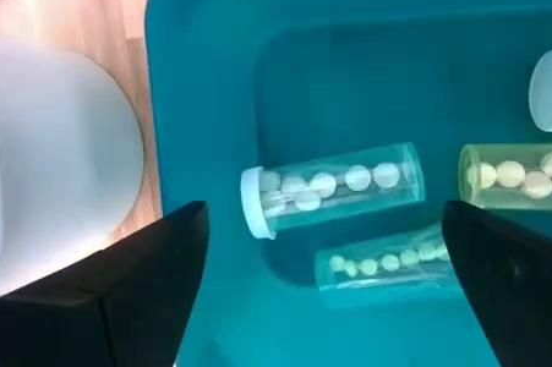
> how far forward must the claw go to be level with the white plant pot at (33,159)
Looks like 0.9 cm.
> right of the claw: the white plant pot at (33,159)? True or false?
False
